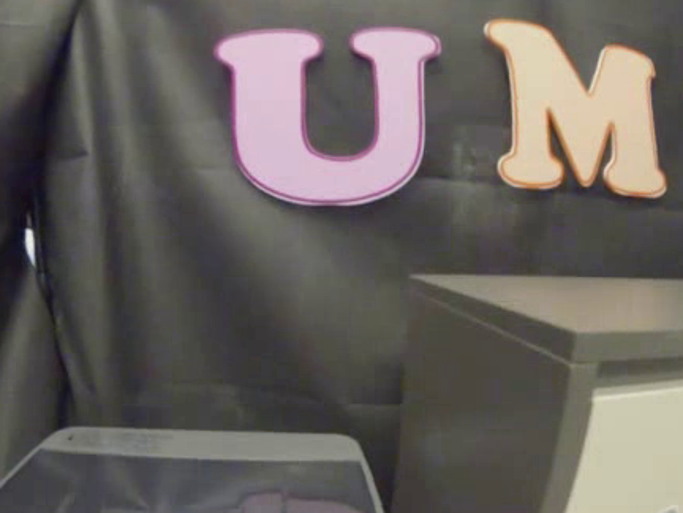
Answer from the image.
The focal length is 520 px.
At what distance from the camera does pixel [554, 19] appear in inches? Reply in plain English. The scene depth at pixel [554, 19] is 23.2 inches.
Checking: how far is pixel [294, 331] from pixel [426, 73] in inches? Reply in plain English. Taking depth into account, pixel [294, 331] and pixel [426, 73] are 14.7 inches apart.
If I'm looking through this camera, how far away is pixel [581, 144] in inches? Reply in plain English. The estimated depth of pixel [581, 144] from the camera is 23.5 inches.
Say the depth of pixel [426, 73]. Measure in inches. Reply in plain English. The estimated depth of pixel [426, 73] from the camera is 22.4 inches.
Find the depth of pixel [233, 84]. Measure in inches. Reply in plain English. The z-distance from the camera to pixel [233, 84] is 21.7 inches.
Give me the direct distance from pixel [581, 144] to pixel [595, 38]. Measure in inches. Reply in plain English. distance from pixel [581, 144] to pixel [595, 38] is roughly 7.7 inches
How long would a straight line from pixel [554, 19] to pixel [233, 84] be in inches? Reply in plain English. The estimated distance from pixel [233, 84] to pixel [554, 19] is 17.1 inches.
